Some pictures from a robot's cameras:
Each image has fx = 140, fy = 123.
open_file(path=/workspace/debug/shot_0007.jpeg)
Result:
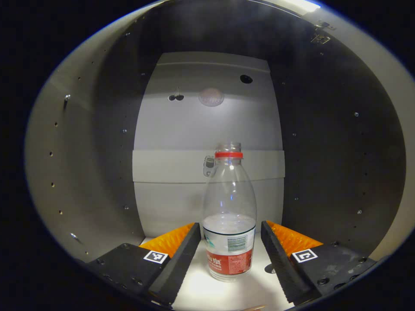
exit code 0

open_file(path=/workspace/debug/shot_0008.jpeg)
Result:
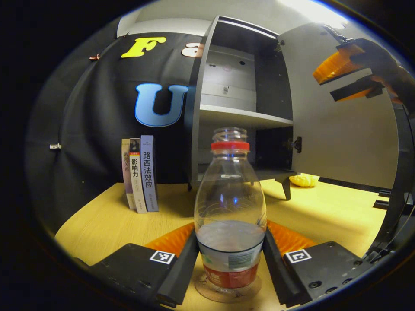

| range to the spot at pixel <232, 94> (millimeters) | 609 |
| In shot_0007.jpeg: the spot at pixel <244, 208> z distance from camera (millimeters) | 142 |
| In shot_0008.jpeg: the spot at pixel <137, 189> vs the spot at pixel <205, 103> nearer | spot at pixel <137, 189> |
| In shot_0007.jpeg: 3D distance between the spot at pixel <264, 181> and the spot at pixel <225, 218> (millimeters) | 212 |
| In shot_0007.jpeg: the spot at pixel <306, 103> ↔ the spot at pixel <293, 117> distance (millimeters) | 60 |
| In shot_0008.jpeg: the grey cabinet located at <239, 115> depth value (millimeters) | 357 |
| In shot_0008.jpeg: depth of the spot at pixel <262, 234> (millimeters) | 91 |
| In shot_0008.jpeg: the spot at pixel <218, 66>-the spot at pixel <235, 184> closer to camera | spot at pixel <235, 184> |
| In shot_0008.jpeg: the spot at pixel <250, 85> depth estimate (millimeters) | 628 |
